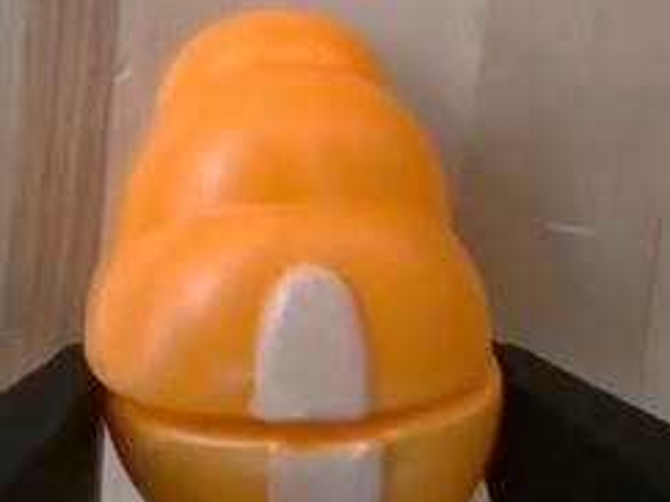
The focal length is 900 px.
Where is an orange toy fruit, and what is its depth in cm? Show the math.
Location: (290, 357)
Edge pixels: (109, 390), (471, 266)
Size in pixels = √((471 − 109)² + (390 − 266)²) = 383 px
Actual size ≈ 3.8 cm
Distance = focal length × actual size ÷ size in pixels = 900 × 3.8 ÷ 383 = 8.9 cm
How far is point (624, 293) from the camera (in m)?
0.118
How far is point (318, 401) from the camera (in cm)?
8.2
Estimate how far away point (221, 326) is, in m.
0.083
